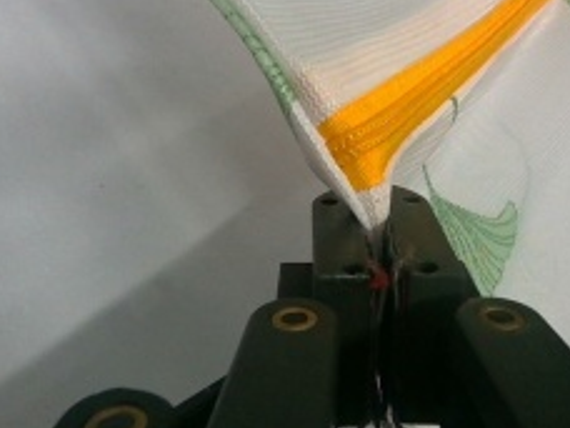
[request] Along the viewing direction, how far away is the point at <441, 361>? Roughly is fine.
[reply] 8 centimetres
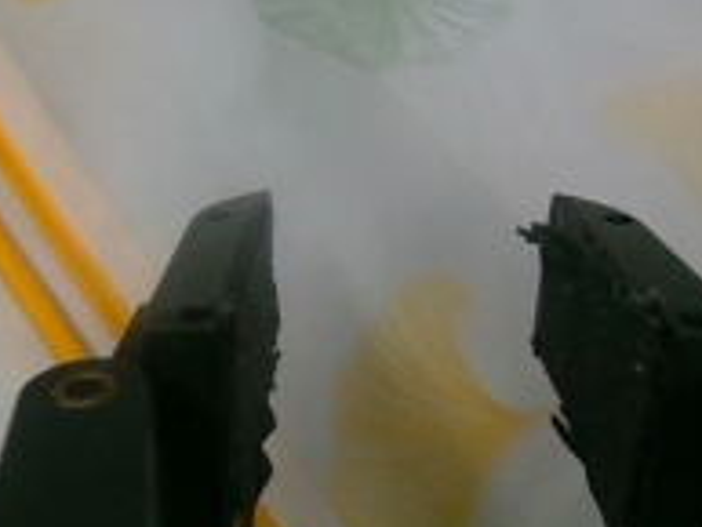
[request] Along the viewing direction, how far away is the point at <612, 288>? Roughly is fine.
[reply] 8 centimetres
